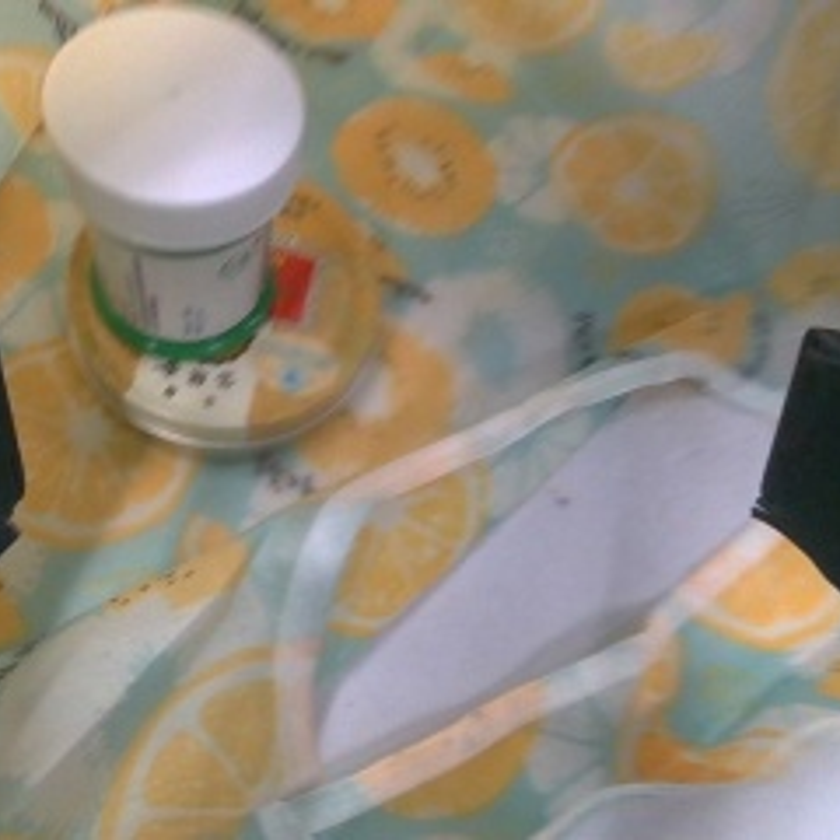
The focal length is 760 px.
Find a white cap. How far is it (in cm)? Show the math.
Pixel: (173, 96)
Edge pixels: (47, 127), (302, 127)
Size in the image = 302 - 47 = 255 px
Actual size ~ 4.0 cm
Distance = focal length * actual size / size in the image = 760 * 4.0 / 255 = 11.9 cm
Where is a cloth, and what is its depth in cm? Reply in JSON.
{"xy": [624, 183], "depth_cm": 22.6}
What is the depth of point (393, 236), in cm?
21.1
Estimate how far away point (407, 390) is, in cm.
19.2
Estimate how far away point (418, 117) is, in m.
0.226
